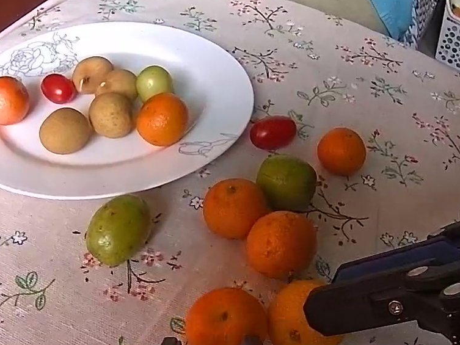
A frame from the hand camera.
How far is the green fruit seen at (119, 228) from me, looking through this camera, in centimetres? Approximately 20 centimetres.
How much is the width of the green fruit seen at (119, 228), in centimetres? Approximately 4 centimetres.
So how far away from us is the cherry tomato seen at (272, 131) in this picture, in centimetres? Approximately 27 centimetres.
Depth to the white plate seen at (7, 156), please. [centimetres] Approximately 24 centimetres.
